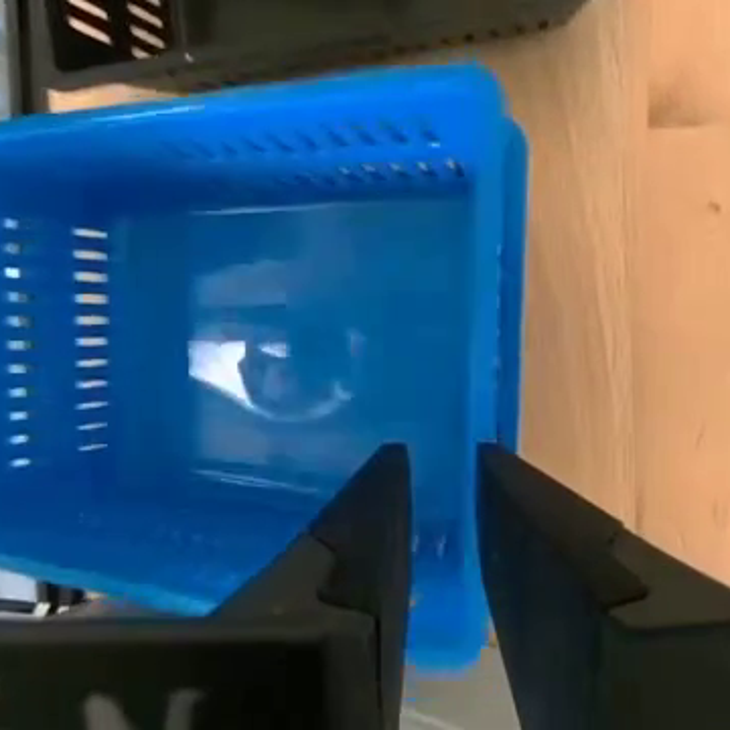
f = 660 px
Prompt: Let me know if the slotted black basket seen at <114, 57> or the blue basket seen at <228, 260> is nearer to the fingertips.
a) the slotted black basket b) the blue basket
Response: b) the blue basket

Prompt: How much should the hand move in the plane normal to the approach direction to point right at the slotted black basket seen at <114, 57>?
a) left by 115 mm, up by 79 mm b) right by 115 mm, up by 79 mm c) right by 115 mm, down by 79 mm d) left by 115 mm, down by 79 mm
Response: a) left by 115 mm, up by 79 mm

